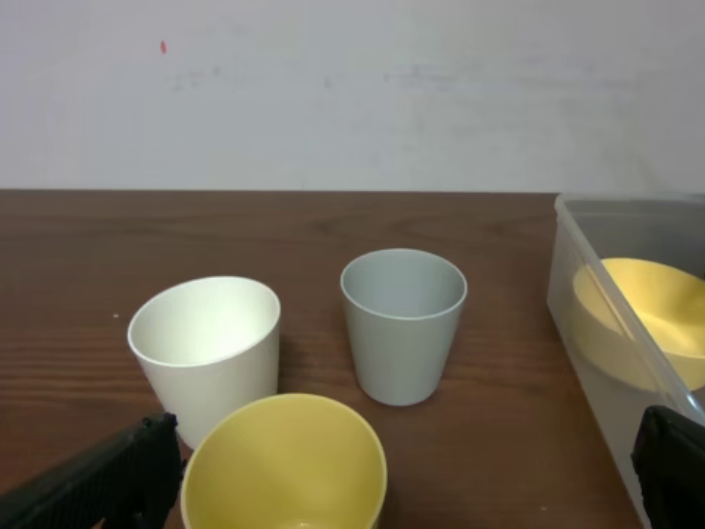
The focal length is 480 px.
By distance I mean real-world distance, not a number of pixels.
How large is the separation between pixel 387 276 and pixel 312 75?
12.02 inches

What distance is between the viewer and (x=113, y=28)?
51.3 centimetres

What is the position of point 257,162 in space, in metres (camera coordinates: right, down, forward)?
(-0.112, -0.123, 0.587)

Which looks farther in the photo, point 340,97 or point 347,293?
point 340,97

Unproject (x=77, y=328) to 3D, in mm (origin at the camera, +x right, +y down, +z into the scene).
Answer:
(-212, 50, 389)

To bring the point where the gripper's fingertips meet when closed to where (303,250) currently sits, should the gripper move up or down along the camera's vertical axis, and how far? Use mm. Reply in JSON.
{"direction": "up", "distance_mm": 48}

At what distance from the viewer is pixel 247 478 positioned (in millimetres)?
220

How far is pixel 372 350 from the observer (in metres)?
0.284

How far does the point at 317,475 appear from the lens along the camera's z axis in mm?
231

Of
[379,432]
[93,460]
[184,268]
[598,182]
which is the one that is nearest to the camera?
[93,460]

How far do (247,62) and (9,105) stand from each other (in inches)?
10.72

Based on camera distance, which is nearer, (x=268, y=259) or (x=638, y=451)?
(x=638, y=451)

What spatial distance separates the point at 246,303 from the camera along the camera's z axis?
11.54 inches

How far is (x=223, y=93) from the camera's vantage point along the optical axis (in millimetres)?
544

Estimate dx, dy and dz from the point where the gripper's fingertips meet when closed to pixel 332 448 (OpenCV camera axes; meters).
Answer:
(-0.017, 0.050, 0.124)

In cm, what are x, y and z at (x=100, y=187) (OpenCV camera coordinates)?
(-30.7, -9.5, 61.5)

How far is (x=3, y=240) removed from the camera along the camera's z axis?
0.512m

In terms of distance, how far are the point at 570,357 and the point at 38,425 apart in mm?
354

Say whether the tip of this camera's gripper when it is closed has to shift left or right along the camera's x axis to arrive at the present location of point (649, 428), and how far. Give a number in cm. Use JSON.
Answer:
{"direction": "right", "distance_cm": 4.1}

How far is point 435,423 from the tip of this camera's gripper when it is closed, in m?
0.221

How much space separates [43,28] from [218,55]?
6.85 inches

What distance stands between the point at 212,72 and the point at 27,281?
274 millimetres

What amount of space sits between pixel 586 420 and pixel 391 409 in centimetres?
12.8

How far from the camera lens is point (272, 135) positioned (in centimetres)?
56.8

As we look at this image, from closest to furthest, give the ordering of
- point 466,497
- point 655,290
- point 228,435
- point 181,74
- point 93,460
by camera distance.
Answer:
point 93,460, point 228,435, point 466,497, point 655,290, point 181,74

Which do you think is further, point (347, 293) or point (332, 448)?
point (347, 293)

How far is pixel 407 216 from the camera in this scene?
549mm
